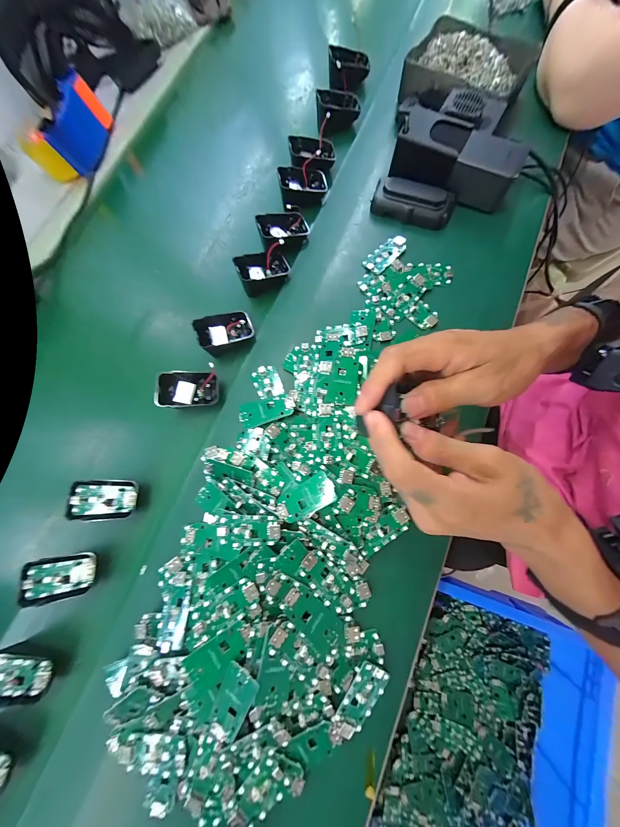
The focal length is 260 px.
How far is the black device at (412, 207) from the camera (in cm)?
35.8
